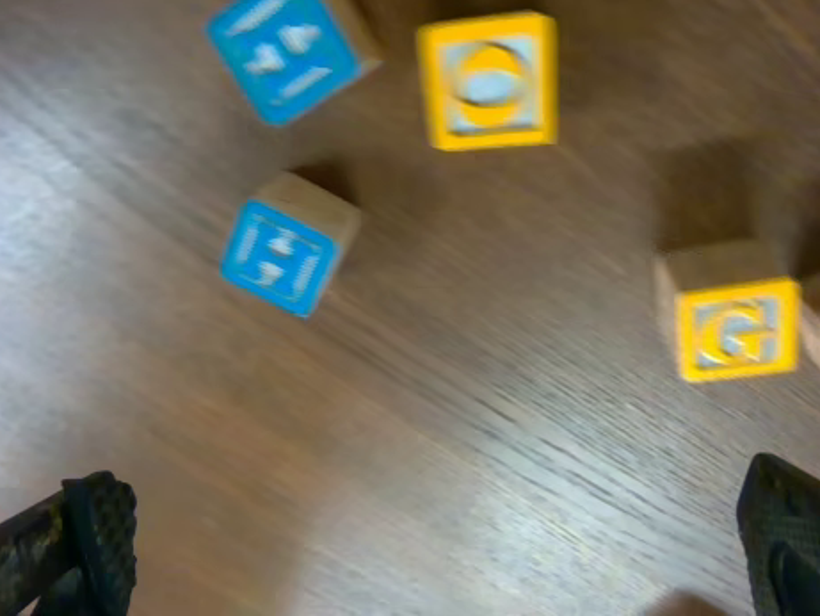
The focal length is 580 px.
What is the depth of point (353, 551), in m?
0.28
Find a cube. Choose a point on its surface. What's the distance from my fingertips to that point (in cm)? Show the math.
Where the fingertips would meet: at (412, 501), depth: about 9.5 cm
Cube: at (297, 225), depth: about 16.8 cm
Forward = object depth - fingertip depth = 16.8 - 9.5 = 7.3 cm
Right of the fingertips: about -3.4 cm
Down from the fingertips: about -5.4 cm
Total distance = sqrt(forward^2 + right^2 + down^2) = sqrt(7.3^2 + (-3.4)^2 + (-5.4)^2) = 9.7 cm
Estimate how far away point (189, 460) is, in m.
0.27
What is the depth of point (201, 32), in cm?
17.6
